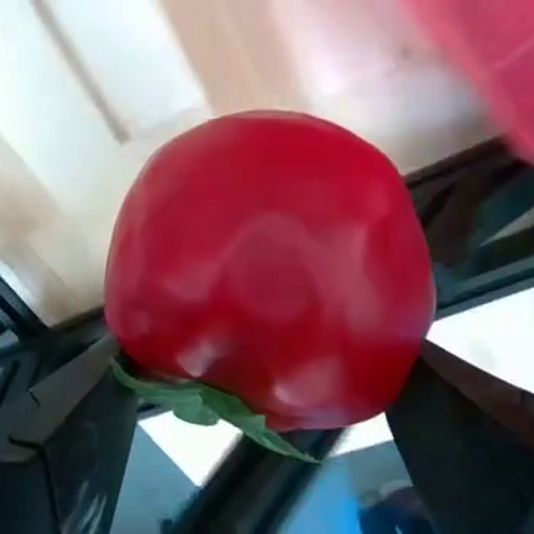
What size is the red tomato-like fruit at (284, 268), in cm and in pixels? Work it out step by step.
Physical size ~ 6.1 cm
Edges: (124, 203), (429, 327)
Size in pixels = sqrt((429 - 124)**2 + (327 - 203)**2) = 329 px
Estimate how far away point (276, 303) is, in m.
0.08
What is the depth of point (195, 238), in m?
0.08
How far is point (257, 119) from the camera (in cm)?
8.8
